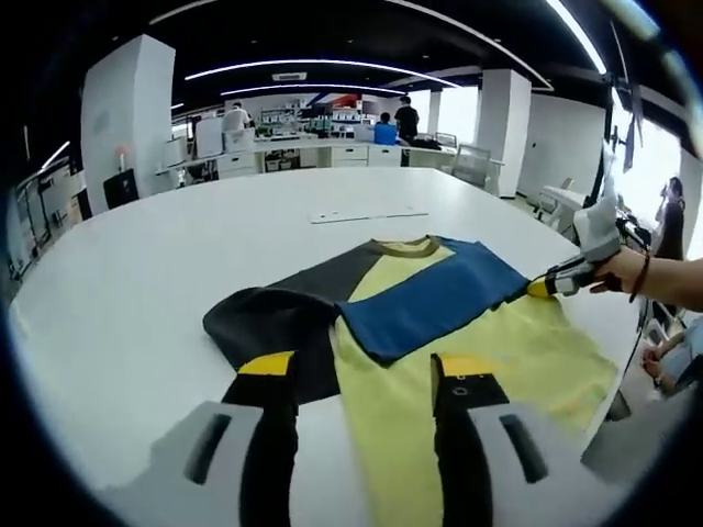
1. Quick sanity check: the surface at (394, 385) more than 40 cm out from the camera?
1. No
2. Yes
1. No
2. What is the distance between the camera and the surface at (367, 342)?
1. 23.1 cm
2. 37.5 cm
1. 23.1 cm
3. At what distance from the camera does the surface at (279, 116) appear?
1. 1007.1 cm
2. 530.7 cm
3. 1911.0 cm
2. 530.7 cm
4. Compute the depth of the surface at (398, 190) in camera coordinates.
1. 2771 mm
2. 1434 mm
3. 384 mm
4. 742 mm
4. 742 mm
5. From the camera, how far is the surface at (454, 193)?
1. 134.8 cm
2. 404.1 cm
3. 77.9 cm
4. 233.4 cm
3. 77.9 cm
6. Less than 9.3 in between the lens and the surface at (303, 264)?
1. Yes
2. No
2. No
